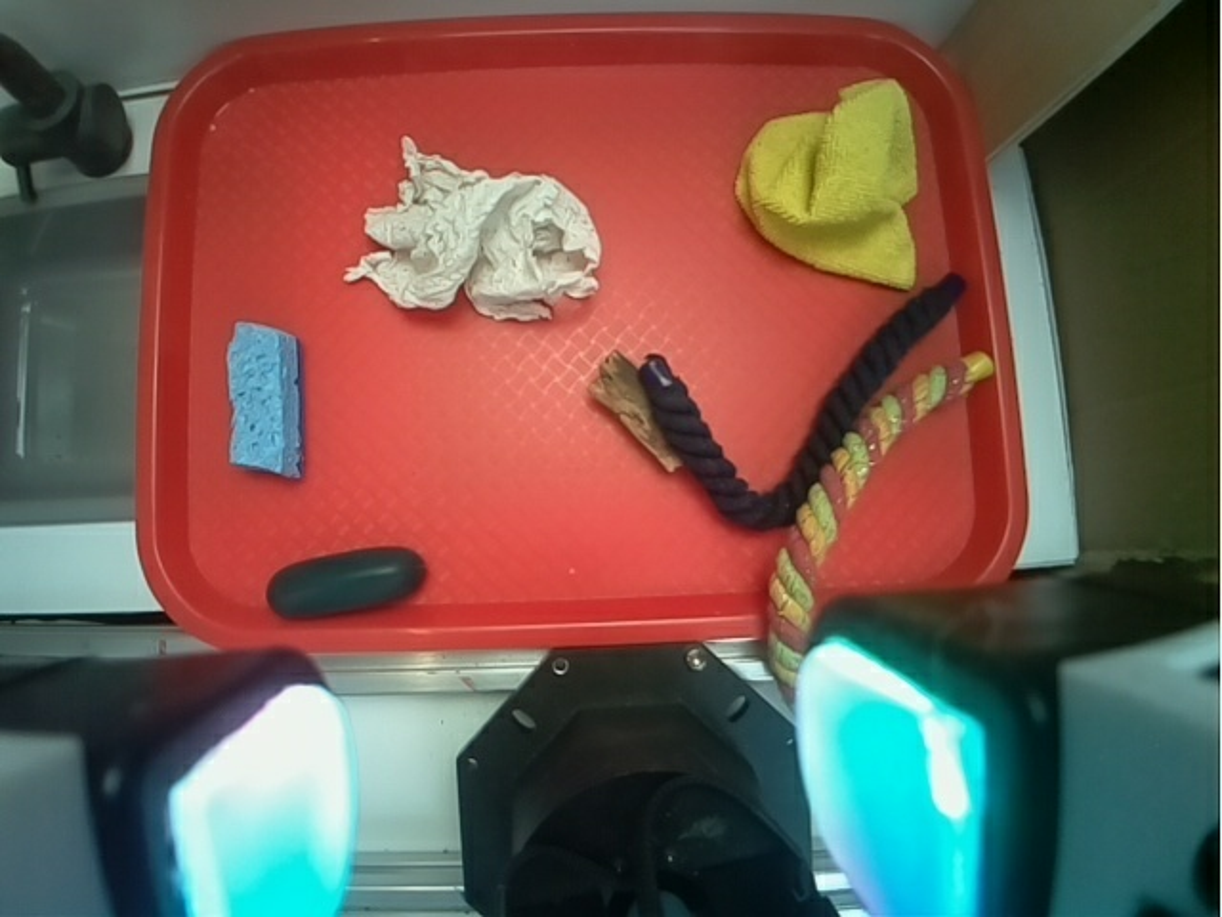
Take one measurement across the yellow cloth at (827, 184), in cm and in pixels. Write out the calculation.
Physical size ≈ 8.7 cm
Opposite edges: (736, 184), (917, 184)
Apparent size = 917 - 736 = 181 px
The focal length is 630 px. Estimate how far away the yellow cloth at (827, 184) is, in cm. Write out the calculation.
Distance from the camera = focal length * physical size / apparent size = 630 * 8.7 / 181 = 30.3 cm
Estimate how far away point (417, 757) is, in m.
0.300
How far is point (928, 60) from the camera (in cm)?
29.9
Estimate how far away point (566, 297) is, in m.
0.306
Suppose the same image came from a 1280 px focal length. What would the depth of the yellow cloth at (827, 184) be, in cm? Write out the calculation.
Distance from the camera = focal length * physical size / apparent size = 1280 * 8.7 / 181 = 61.5 cm
